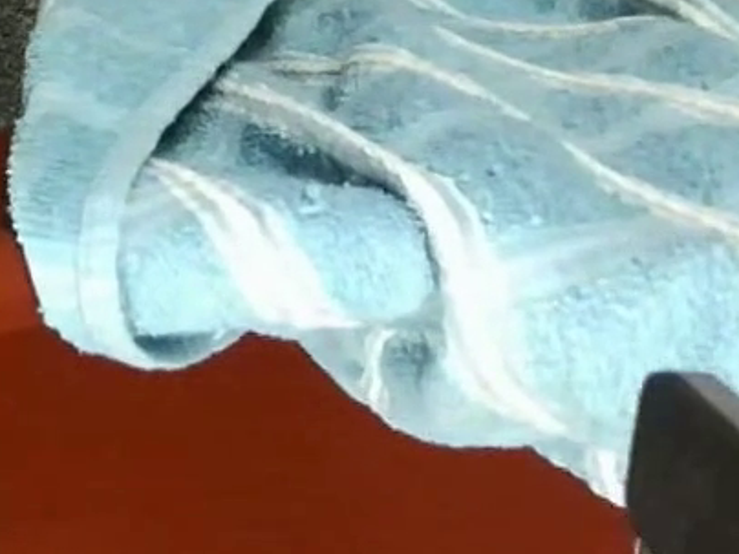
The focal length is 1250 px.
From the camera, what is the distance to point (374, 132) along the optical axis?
11.57 inches

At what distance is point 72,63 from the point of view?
29.1 cm

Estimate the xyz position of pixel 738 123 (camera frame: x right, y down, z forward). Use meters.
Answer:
(0.083, -0.036, 0.327)

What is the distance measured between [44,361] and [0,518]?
0.09 meters

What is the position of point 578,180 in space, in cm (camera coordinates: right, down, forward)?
(4.1, -2.0, 28.2)

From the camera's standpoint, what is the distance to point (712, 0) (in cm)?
45.5

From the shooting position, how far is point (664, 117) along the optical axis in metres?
0.34

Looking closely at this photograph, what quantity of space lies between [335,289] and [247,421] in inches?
14.72

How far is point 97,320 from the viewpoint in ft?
0.81

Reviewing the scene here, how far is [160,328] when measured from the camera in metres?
0.26

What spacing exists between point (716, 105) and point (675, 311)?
3.94 inches

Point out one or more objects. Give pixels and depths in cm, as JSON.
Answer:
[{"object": "cloth", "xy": [533, 178], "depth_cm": 26.9}]

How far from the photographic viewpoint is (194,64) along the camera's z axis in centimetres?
30.5

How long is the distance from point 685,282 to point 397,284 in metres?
0.05

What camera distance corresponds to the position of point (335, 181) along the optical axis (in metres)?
0.27
